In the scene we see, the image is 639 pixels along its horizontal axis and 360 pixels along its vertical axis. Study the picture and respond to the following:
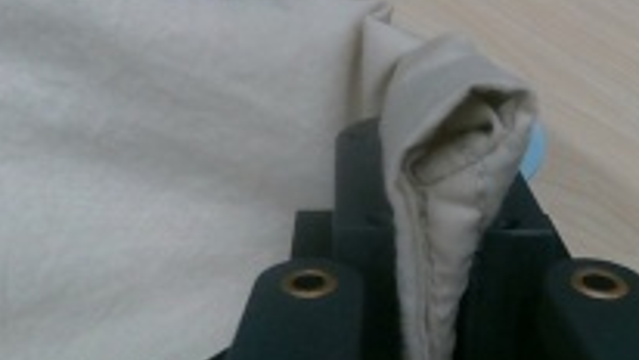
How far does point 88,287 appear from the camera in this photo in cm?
18.9

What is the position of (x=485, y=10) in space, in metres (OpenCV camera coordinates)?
(0.085, -0.086, 0.336)

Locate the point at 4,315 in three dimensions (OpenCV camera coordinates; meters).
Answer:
(-0.083, 0.036, 0.185)

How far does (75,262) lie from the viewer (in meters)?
0.187

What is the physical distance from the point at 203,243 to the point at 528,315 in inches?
4.97

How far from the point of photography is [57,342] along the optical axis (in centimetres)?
18.9

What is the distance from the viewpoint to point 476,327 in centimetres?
7.8

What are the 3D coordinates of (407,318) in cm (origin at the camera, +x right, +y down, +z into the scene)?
(1.0, 1.6, 7.8)

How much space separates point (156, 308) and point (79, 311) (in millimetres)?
21

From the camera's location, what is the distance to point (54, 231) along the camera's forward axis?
0.185 metres

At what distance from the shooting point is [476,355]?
79 millimetres

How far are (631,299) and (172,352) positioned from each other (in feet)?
0.489

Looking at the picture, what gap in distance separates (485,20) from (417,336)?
0.926ft

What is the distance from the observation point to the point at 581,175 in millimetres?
283

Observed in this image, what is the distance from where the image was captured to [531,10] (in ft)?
1.095

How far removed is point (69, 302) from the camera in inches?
7.44
